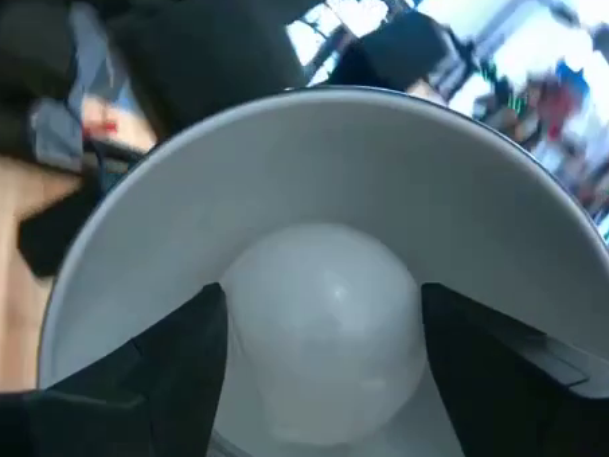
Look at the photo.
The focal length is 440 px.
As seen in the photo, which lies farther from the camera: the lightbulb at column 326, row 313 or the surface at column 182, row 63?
Out of the lightbulb at column 326, row 313 and the surface at column 182, row 63, the one further from the camera is the surface at column 182, row 63.
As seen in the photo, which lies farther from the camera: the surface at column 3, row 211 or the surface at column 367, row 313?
Out of the surface at column 3, row 211 and the surface at column 367, row 313, the one further from the camera is the surface at column 3, row 211.
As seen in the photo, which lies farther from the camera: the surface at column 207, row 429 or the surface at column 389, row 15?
Out of the surface at column 207, row 429 and the surface at column 389, row 15, the one further from the camera is the surface at column 389, row 15.
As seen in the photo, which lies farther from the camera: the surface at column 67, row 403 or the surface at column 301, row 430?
Out of the surface at column 67, row 403 and the surface at column 301, row 430, the one further from the camera is the surface at column 301, row 430.
